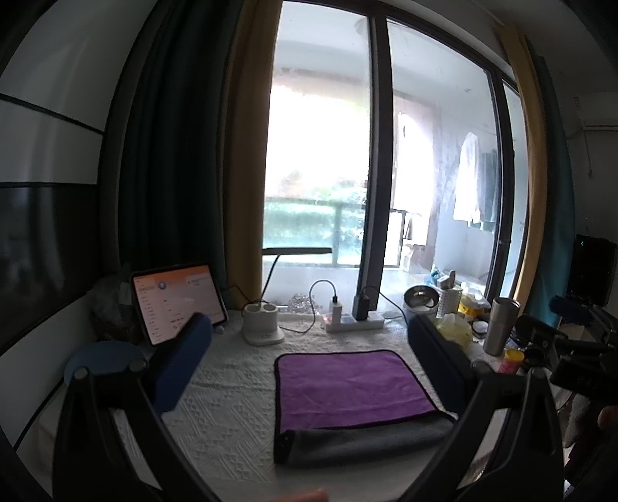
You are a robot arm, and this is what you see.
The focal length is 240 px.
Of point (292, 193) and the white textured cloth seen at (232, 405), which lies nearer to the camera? Going with the white textured cloth seen at (232, 405).
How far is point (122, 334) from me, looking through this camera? 0.378 meters.
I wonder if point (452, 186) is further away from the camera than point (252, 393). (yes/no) yes
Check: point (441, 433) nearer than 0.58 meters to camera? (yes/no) yes
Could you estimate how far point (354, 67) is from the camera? Somewhere near 0.721 meters.
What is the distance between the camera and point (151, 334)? Close to 0.426 meters.
